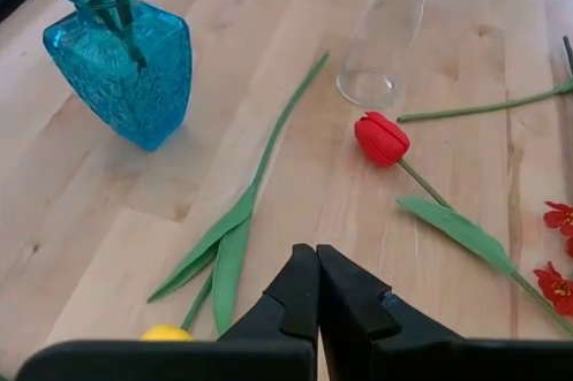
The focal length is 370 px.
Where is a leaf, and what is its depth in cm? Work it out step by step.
Location: (443, 218)
Endpoints: (410, 196), (513, 264)
Size in pixels = √((513 − 410)² + (264 − 196)²) = 123 px
True size ≈ 8.6 cm
Distance from the camera = focal length × true size / size in pixels = 370 × 8.6 / 123 = 25.9 cm
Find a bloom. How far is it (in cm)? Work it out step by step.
Location: (382, 137)
Endpoints: (360, 118), (400, 158)
Size in pixels = √((400 − 360)² + (158 − 118)²) = 57 px
True size ≈ 4.4 cm
Distance from the camera = focal length × true size / size in pixels = 370 × 4.4 / 57 = 28.6 cm
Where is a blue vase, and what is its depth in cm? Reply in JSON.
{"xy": [118, 45], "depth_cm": 22.4}
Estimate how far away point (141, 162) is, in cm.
29.4
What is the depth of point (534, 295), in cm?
25.7
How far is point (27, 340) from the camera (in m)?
0.227
